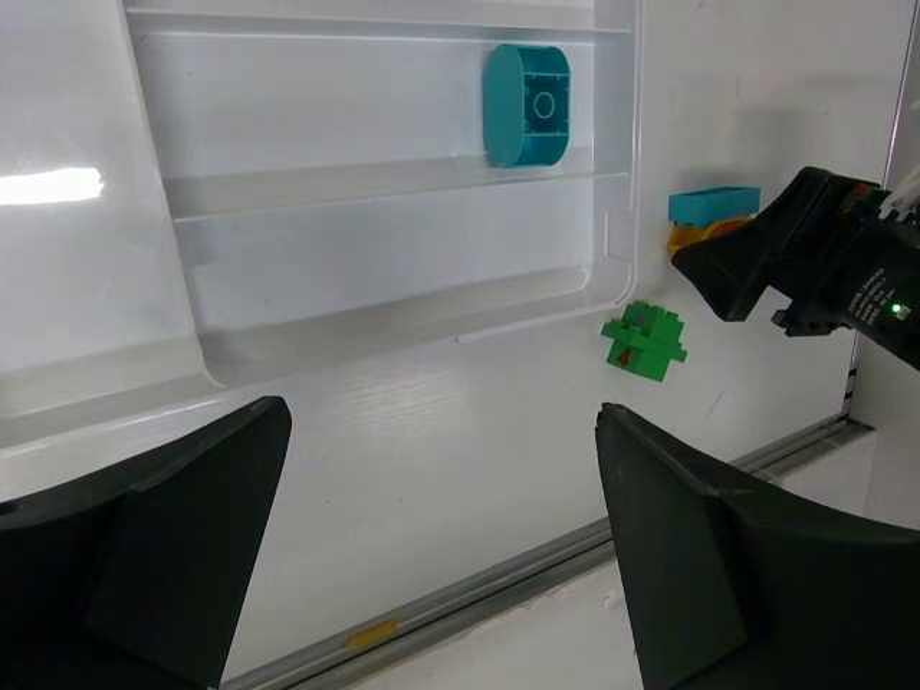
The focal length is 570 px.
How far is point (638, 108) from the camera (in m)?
0.338
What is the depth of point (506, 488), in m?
0.422
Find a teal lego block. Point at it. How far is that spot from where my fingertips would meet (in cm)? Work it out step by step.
Where the fingertips would meet: at (437, 413), depth: about 14.9 cm
Teal lego block: at (697, 209), depth: about 40.5 cm
Forward = object depth - fingertip depth = 40.5 - 14.9 = 25.6 cm
Right of the fingertips: about 17.8 cm
Down from the fingertips: about -11.9 cm
Distance = sqrt(forward^2 + right^2 + down^2) = sqrt(25.6^2 + 17.8^2 + (-11.9)^2) = 33.4 cm
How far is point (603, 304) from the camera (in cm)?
36.3
